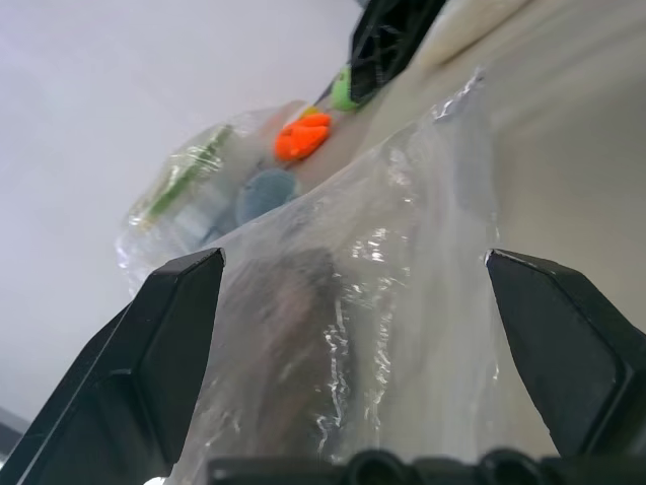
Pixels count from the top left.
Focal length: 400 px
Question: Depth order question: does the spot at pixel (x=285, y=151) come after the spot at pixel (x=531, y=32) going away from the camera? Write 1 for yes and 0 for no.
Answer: 1

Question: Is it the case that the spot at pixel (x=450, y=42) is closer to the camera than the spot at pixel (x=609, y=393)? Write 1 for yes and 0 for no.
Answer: 0

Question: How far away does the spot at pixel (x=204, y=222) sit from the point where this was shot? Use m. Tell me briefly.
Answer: The depth at the spot at pixel (x=204, y=222) is 0.443 m.

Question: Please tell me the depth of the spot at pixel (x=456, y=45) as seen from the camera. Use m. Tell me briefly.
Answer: The depth at the spot at pixel (x=456, y=45) is 0.327 m.

